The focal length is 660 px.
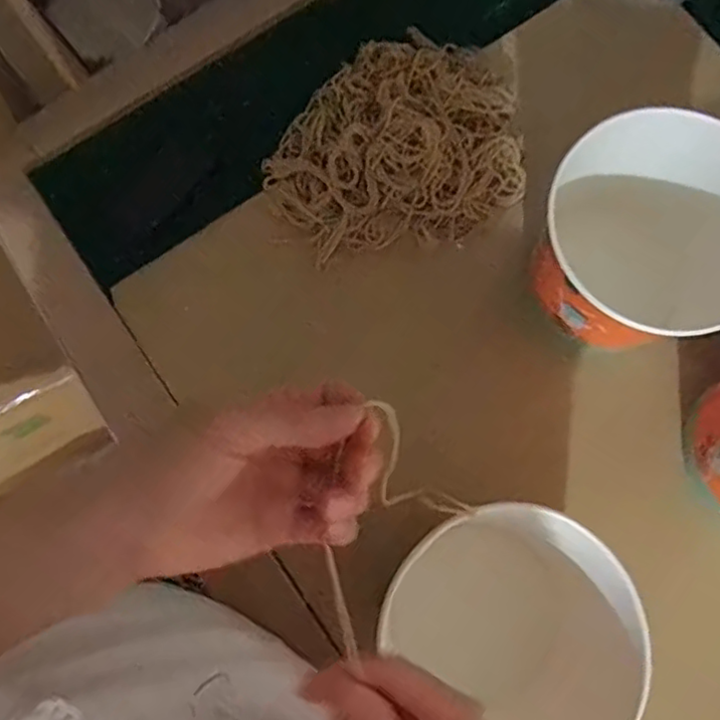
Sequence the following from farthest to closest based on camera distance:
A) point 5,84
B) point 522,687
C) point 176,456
point 5,84, point 522,687, point 176,456

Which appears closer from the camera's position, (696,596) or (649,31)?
(696,596)

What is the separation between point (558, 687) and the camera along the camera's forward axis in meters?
0.497

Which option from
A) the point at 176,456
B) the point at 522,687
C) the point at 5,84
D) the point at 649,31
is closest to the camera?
the point at 176,456

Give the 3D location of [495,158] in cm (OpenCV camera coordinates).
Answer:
(11.1, -16.6, 54.4)

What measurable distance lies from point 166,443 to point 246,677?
6.88 inches

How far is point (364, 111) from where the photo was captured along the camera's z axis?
56.4 centimetres

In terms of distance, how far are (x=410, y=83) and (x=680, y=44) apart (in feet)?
0.884

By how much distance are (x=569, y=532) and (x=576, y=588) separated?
0.409ft

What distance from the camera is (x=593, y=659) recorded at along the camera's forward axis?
0.490 meters

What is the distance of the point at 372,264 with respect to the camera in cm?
57.7

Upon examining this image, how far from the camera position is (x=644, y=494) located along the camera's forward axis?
1.855 ft

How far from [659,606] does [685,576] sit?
34mm

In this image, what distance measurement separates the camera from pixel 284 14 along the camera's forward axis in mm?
627

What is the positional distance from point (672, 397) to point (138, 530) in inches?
17.69

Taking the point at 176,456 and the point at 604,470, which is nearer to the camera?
the point at 176,456

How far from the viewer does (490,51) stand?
0.613 meters

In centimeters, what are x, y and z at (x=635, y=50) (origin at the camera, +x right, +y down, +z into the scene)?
(26.1, -29.4, 62.7)

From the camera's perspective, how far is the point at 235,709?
0.323 metres

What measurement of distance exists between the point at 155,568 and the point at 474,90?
0.446 metres

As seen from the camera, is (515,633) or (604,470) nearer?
(515,633)

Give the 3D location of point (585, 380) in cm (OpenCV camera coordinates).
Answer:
(19.2, 1.8, 56.1)

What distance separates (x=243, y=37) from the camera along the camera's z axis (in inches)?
24.57
